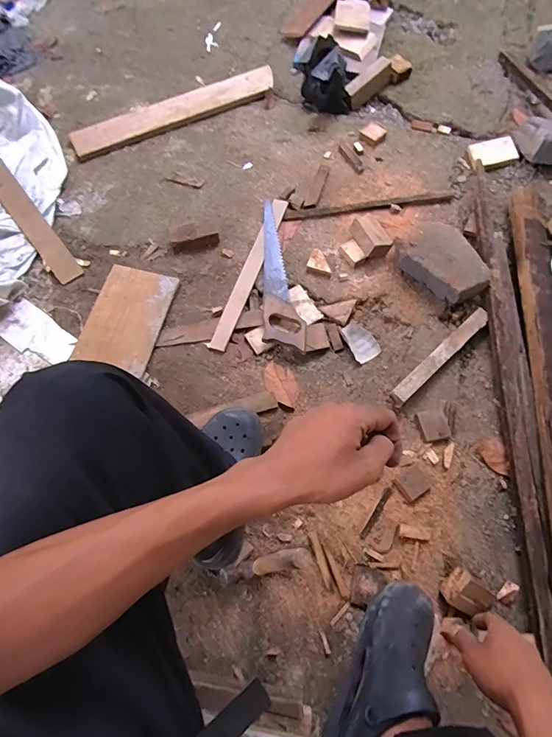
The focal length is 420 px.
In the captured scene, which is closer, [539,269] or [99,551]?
[99,551]

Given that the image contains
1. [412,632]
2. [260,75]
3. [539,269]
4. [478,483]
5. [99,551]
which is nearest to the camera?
[99,551]

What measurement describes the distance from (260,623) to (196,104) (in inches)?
52.59

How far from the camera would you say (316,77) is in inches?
44.71

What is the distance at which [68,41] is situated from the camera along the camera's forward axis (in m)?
1.488

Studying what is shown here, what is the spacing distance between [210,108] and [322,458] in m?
1.273

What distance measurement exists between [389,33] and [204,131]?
766mm

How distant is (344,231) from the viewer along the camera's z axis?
1.055 meters

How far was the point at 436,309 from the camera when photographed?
0.956 metres

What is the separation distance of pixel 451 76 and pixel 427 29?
256 mm

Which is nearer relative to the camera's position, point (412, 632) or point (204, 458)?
point (204, 458)

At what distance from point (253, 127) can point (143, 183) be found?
36.3 centimetres

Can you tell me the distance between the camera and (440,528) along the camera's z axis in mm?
768

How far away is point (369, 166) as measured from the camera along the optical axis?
1138 millimetres

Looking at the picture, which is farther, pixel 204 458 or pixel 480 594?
pixel 480 594

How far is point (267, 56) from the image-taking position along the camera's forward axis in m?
1.421

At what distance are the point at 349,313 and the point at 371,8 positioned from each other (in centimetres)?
118.0

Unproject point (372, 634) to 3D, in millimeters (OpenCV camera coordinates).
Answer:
(139, 385, 608)

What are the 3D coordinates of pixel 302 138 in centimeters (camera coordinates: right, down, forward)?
(7.5, -65.8, 120.1)

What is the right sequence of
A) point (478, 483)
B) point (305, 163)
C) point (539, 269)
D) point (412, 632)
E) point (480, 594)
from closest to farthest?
point (412, 632) → point (480, 594) → point (478, 483) → point (539, 269) → point (305, 163)

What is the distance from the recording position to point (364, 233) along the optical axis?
97.4 centimetres

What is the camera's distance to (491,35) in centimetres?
137.3

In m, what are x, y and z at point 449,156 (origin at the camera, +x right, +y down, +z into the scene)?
(0.473, -0.578, 1.147)
